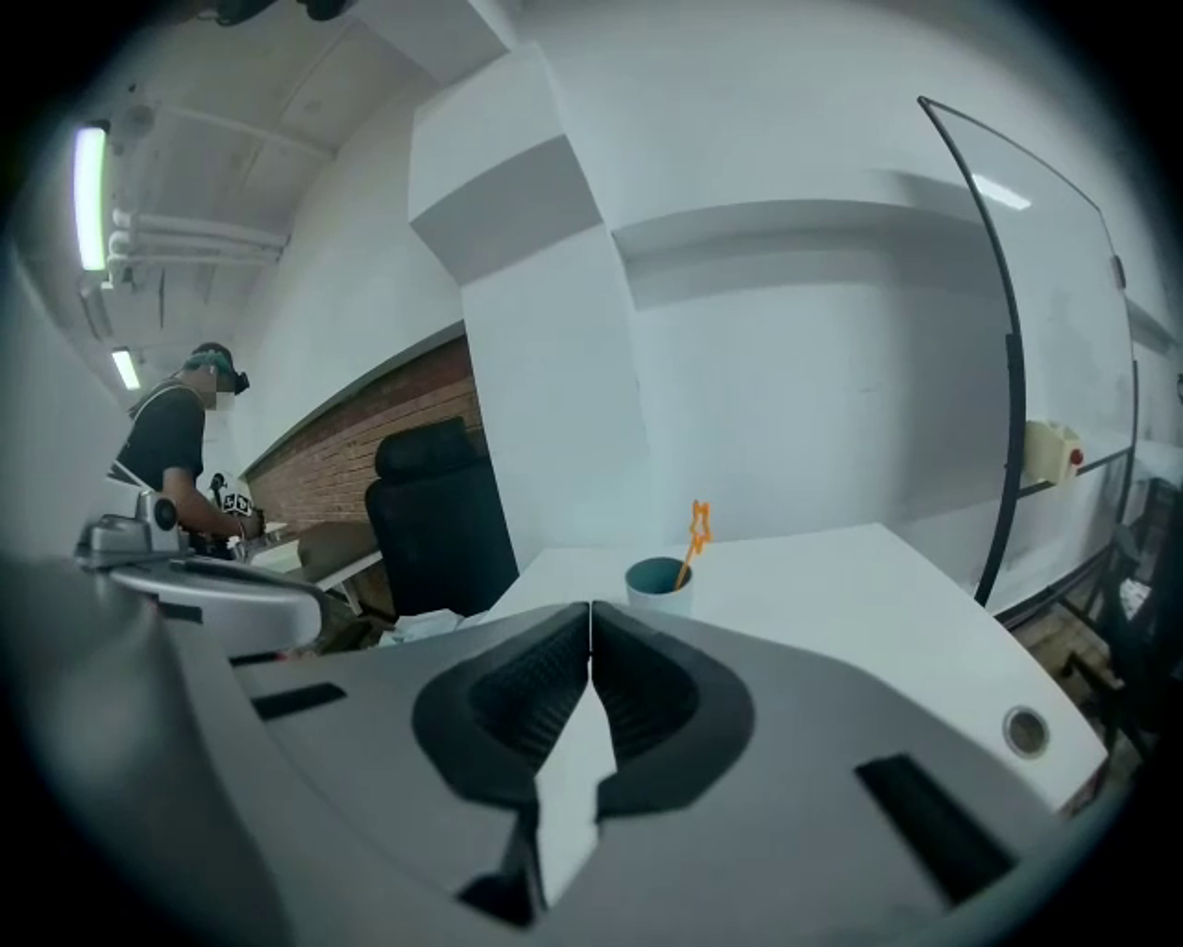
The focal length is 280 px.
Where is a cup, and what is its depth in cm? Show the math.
Location: (651, 579)
Edges: (627, 586), (692, 586)
Size in the image = 692 - 627 = 65 px
True size ≈ 7.8 cm
Distance = focal length * true size / size in the image = 280 * 7.8 / 65 = 33.6 cm
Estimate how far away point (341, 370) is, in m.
0.930
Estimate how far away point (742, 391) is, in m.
0.642
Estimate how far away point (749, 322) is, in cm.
59.6
